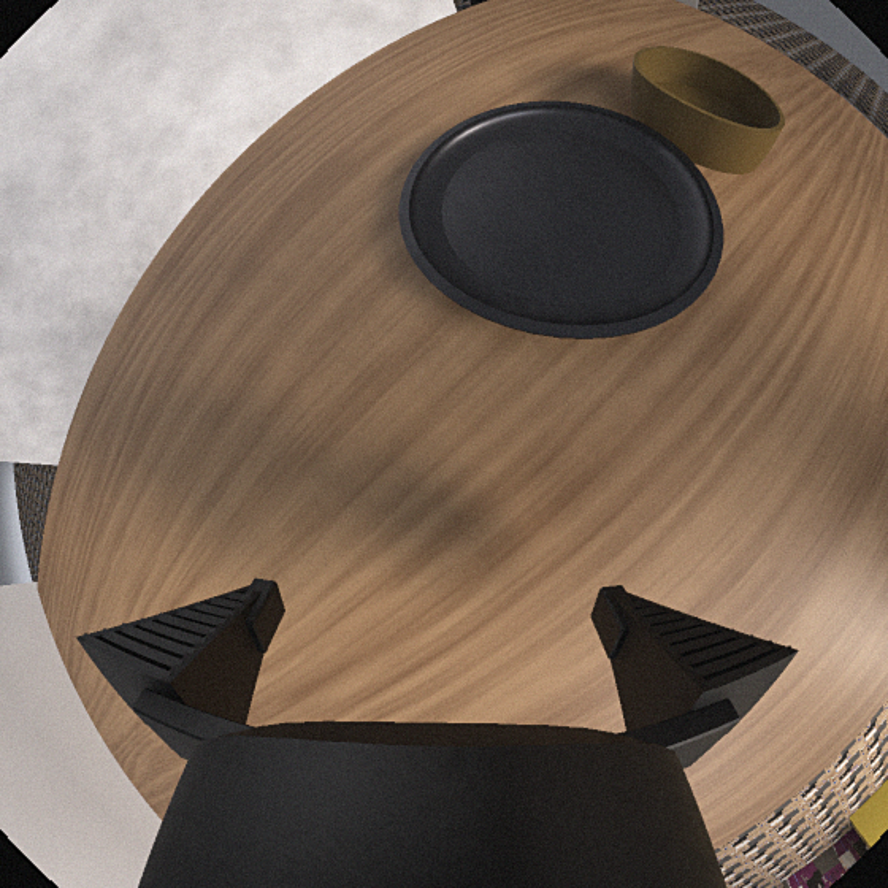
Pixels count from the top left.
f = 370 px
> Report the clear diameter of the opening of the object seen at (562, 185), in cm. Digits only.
12.2
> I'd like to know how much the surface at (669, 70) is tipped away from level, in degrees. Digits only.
88
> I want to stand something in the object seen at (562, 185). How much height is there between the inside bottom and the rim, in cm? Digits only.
0.9
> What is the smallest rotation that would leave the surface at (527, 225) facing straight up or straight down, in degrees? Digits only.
0
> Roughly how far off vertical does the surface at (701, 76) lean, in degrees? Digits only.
2
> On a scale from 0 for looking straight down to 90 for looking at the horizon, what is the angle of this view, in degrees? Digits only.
16
